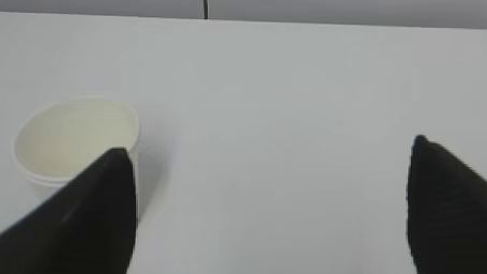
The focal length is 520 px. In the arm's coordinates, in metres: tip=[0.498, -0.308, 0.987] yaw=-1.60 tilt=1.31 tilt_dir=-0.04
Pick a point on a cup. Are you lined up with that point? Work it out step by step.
Cup: pixel (73, 140)
Going straight down, the gripper lands: below the picture
Offset right in the picture ≈ -0.124 m
Offset up in the picture ≈ 0.167 m
Picture right, in the arm's axes = (cos(yaw), sin(yaw)) = (cos(-1.60), sin(-1.60)) = (-0.029, -1.000)
Picture up, in the arm's axes = (-sin(yaw), cos(yaw)) = (1.000, -0.029)
Move = offset right × picture right + offset up × picture up = -0.124 × (-0.029, -1.000) + 0.167 × (1.000, -0.029) = (0.171, 0.119) m
Target = tip + move = (0.498, -0.308) + (0.171, 0.119) = (0.669, -0.189) m
Length of the move = √(0.171² + 0.119²) = 0.208 m
Lined up (within 0.02 m)? 0.208 ≥ 0.02, so no
